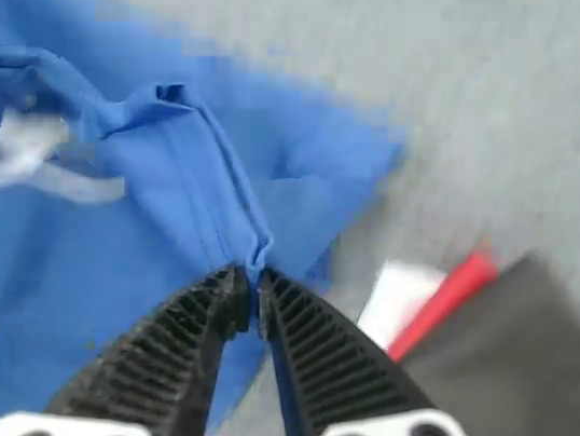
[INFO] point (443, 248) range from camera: 286mm
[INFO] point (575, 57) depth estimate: 297mm
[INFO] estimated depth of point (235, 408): 271mm
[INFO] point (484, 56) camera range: 287mm
